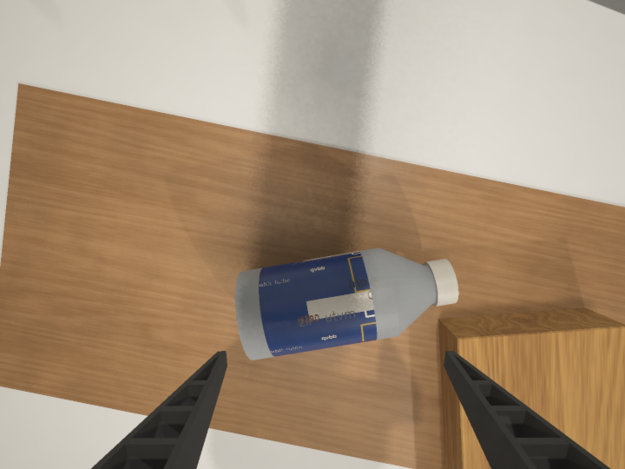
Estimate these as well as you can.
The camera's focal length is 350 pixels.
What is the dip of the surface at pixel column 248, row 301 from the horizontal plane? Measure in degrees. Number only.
32
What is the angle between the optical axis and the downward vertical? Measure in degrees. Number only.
7
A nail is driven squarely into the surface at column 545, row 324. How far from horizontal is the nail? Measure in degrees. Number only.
0
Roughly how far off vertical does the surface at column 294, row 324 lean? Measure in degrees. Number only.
87
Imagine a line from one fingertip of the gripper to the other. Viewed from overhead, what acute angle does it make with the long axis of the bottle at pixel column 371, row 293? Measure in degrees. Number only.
10
